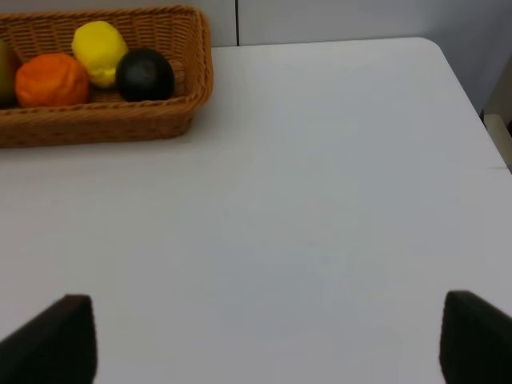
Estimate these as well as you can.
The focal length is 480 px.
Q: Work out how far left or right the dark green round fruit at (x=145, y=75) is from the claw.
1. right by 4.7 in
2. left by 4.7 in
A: 2
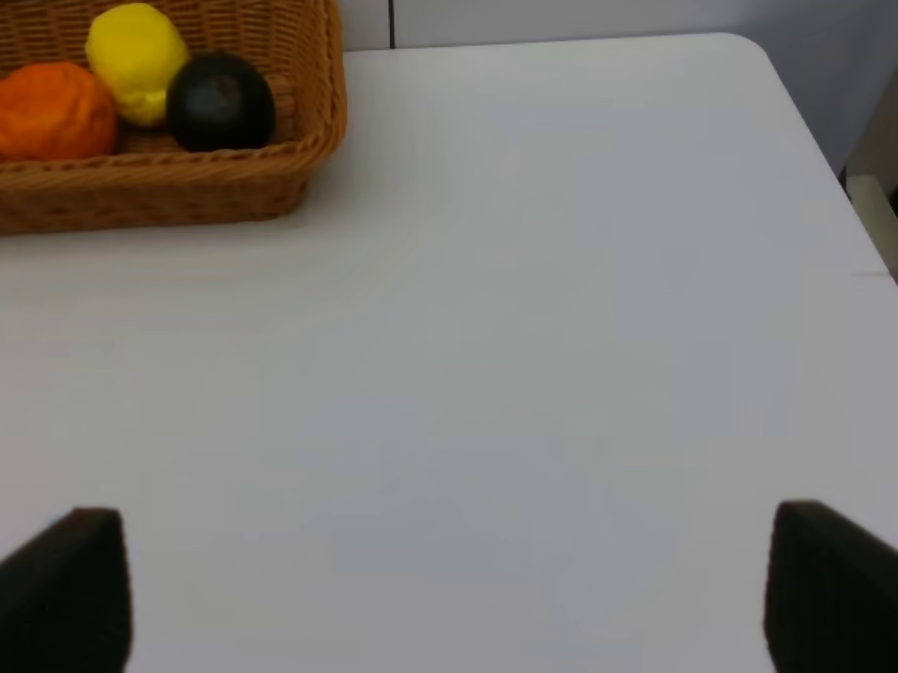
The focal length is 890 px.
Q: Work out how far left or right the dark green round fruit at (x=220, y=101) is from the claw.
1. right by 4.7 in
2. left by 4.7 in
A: 2
